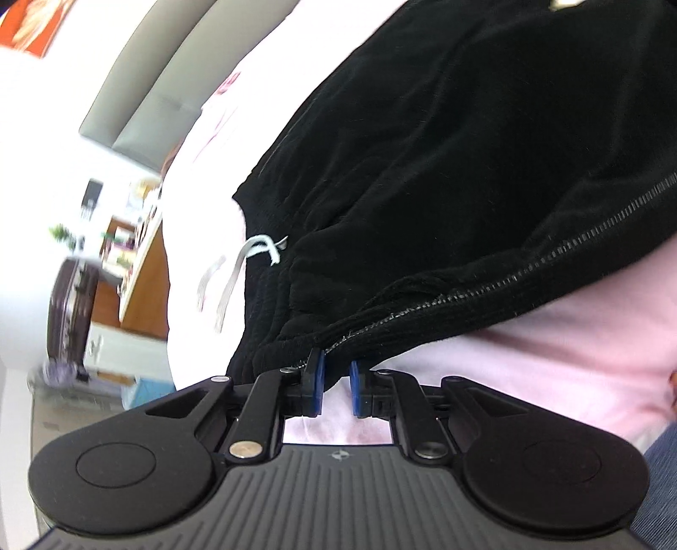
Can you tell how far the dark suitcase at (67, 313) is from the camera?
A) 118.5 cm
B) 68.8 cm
A) 118.5 cm

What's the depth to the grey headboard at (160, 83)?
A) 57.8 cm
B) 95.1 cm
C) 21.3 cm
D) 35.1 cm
B) 95.1 cm

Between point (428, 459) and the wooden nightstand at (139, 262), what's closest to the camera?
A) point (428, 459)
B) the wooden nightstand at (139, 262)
A) point (428, 459)

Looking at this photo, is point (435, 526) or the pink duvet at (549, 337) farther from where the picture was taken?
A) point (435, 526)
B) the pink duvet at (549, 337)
B) the pink duvet at (549, 337)

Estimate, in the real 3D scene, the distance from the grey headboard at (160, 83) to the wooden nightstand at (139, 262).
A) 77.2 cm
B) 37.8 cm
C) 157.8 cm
A) 77.2 cm

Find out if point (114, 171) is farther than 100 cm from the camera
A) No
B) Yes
B) Yes

